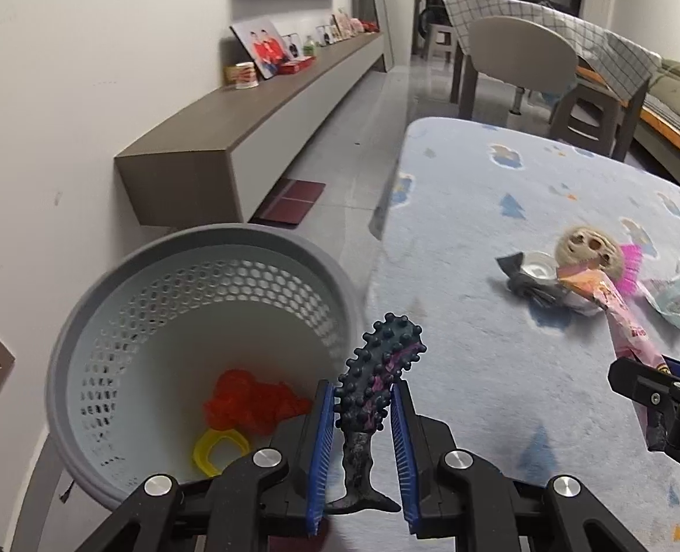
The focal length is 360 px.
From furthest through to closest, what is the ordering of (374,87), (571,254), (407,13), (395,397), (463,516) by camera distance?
(407,13)
(374,87)
(571,254)
(395,397)
(463,516)

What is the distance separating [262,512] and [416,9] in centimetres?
425.5

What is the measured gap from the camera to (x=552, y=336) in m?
0.253

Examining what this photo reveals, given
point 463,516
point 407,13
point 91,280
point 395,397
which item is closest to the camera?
point 463,516

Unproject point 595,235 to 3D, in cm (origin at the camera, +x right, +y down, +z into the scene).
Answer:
(23.7, -4.2, 27.2)

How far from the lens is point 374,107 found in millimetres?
2002

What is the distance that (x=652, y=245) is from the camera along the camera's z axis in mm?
347

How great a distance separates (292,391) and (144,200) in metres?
0.622

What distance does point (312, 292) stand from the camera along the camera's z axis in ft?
1.027

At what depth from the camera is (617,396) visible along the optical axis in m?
0.206

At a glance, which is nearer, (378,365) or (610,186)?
(378,365)

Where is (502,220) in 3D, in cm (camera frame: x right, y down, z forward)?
(17.9, -6.4, 36.6)

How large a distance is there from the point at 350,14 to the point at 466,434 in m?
3.221

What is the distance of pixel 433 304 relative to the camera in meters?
0.280

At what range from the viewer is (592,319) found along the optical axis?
26.3 cm

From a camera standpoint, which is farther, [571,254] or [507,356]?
[571,254]

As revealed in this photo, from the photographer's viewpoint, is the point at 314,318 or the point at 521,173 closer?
the point at 314,318

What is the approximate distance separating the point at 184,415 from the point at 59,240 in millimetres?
489

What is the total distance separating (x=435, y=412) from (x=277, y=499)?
0.169m

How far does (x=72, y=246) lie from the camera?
1.989ft

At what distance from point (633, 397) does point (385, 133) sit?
173.7 centimetres

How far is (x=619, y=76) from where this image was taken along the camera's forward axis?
84.9 centimetres

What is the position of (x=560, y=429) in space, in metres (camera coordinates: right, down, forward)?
(0.150, 0.104, 0.194)
